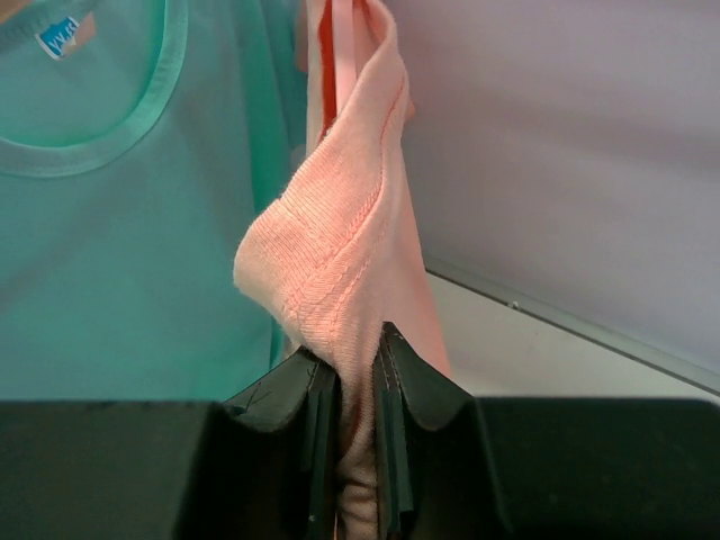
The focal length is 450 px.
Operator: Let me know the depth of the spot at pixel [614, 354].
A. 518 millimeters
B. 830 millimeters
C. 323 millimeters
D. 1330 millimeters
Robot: A. 518 millimeters
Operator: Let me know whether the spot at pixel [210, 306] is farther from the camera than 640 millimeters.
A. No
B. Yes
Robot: A. No
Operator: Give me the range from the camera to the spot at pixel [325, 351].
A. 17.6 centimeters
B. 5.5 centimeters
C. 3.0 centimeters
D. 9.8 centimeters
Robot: D. 9.8 centimeters
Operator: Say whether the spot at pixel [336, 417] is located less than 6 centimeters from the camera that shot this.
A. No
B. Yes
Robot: A. No
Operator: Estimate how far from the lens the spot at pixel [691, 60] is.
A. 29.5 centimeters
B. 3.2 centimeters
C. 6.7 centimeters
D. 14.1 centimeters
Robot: A. 29.5 centimeters
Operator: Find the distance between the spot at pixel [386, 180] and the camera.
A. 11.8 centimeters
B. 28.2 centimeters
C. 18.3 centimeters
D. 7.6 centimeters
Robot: A. 11.8 centimeters
